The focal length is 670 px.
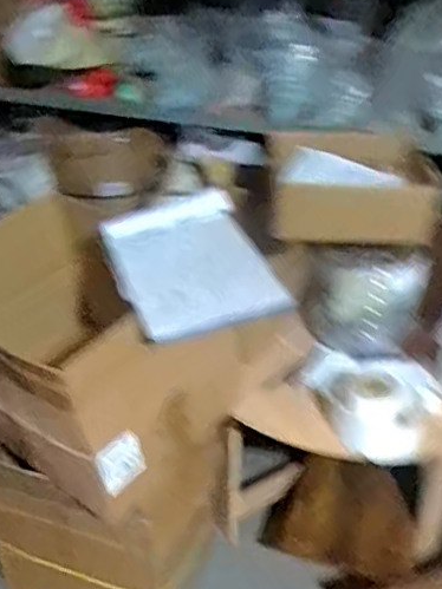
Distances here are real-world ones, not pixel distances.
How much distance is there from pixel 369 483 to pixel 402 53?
1.022 meters

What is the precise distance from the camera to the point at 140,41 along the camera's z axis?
1.726 metres

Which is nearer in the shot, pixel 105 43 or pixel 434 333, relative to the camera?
pixel 434 333

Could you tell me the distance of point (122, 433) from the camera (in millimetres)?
1045

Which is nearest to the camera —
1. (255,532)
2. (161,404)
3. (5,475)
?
(161,404)

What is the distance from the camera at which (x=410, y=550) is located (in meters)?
1.462

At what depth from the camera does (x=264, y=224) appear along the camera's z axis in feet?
4.510

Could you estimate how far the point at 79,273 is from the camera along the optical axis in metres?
1.397

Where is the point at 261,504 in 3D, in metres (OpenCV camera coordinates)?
(0.101, 0.521, 1.618)

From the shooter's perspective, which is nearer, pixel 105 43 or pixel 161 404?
pixel 161 404

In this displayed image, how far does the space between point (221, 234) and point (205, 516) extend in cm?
60.6

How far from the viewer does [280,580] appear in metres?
1.520

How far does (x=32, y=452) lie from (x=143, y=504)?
22.4cm

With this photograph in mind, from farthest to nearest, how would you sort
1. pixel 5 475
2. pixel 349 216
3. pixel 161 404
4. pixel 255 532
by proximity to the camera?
pixel 255 532
pixel 349 216
pixel 5 475
pixel 161 404

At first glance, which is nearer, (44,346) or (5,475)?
(5,475)

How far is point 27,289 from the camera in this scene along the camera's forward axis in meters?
1.373

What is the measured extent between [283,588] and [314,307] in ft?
2.206

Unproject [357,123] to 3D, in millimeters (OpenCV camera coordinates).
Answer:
(327, -407, 1619)

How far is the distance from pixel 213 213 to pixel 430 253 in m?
0.439

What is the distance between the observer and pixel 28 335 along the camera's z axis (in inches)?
56.78

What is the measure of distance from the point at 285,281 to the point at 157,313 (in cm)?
43.8

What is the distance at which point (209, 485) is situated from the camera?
1.333 m

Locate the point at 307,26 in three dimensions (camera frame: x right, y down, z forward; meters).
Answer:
(0.209, -0.641, 1.638)
